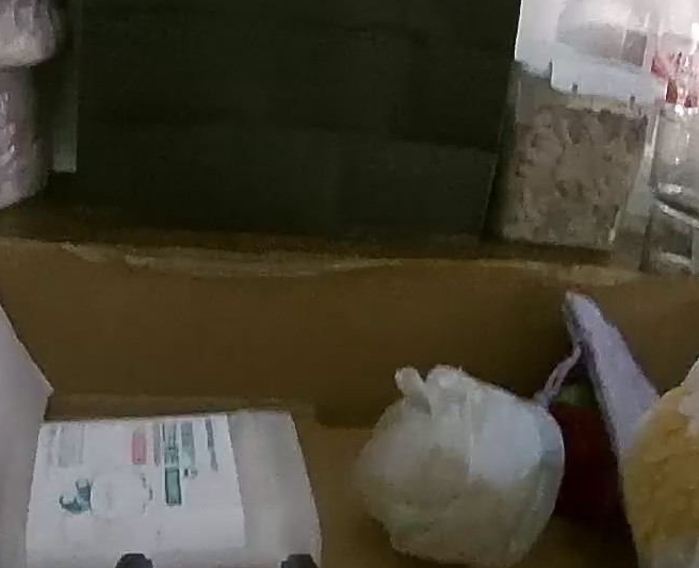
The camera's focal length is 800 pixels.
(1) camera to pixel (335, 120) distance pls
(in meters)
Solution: 0.468 m
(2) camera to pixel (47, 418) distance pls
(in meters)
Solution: 0.278 m
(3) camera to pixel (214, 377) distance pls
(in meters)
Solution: 0.297 m
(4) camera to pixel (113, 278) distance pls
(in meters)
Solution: 0.273 m
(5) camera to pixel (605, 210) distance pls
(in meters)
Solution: 0.528 m
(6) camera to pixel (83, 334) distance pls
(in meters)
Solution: 0.280 m
